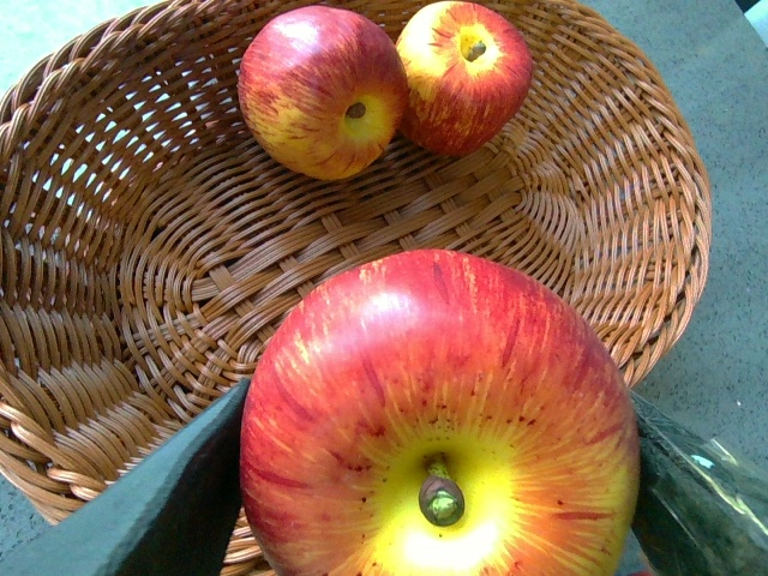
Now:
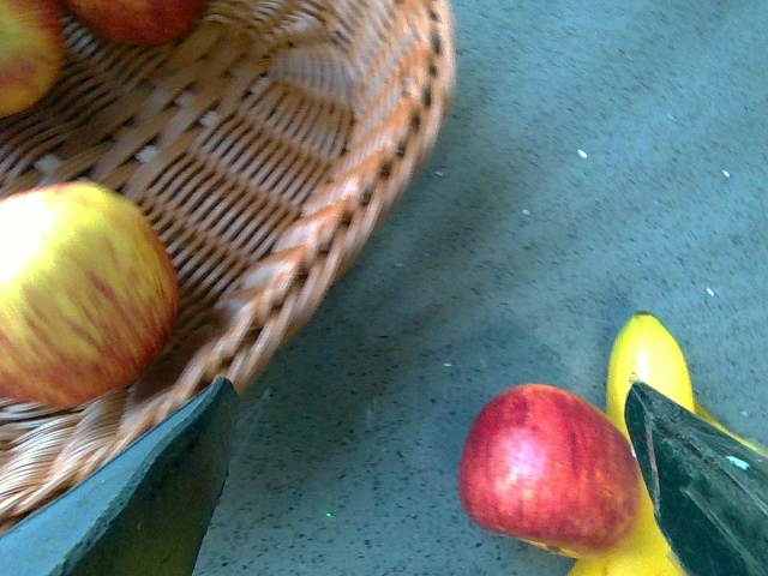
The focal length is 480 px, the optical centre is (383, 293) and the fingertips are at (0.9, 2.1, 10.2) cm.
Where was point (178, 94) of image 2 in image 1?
[444, 200]
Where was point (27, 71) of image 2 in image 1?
[370, 154]
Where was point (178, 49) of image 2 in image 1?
[455, 162]
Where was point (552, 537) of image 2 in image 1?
out of view
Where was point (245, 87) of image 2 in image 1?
[497, 213]
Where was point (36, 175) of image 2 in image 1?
[320, 228]
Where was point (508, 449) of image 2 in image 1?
out of view
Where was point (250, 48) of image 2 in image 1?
[508, 181]
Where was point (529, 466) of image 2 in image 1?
out of view
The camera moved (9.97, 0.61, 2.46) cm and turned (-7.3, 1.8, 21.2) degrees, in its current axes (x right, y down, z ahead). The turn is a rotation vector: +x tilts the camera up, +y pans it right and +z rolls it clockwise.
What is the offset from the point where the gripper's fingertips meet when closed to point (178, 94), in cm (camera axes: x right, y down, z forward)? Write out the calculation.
Match in image 1: (444, 200)
Lens distortion: small
Without the rotation = (444, 200) rotated by (7.3, -1.8, -21.2) degrees = (381, 122)
Shift in x = 381 − 178 = 203 px
Pixels from centre = 381 − 383 = -2 px
Depth = (focal length × move right − pixels from centre × move ahead) / shift = (480 × 9.97 − (-2) × 2.46) / 203 = (4785.6 − (-4.92)) / 203 = 4790.52 / 203 = 23.6 cm
Right of the camera ≈ -10.2 cm
Down from the camera ≈ -9.9 cm
From the fingertips = (right, down, depth) − fingertips = (-10.2, -9.9, 23.6) − (0.9, 2.1, 10.2) = (-11.1, -12.0, 13.4) cm
Is that point where the fingertips would close? no
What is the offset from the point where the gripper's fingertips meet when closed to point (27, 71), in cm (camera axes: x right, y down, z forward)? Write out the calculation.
Match in image 1: (370, 154)
Lens distortion: small
Without the rotation = (370, 154) rotated by (7.3, -1.8, -21.2) degrees = (291, 104)
Shift in x = 291 − 27 = 264 px
Pixels from centre = 291 − 383 = -92 px
Depth = (focal length × move right − pixels from centre × move ahead) / shift = (480 × 9.97 − (-92) × 2.46) / 264 = (4785.6 − (-226.32)) / 264 = 5011.92 / 264 = 19.0 cm
Right of the camera ≈ -14.3 cm
Down from the camera ≈ -8.9 cm
From the fingertips = (right, down, depth) − fingertips = (-14.3, -8.9, 19.0) − (0.9, 2.1, 10.2) = (-15.2, -11.0, 8.8) cm
Is that point where the fingertips would close? no
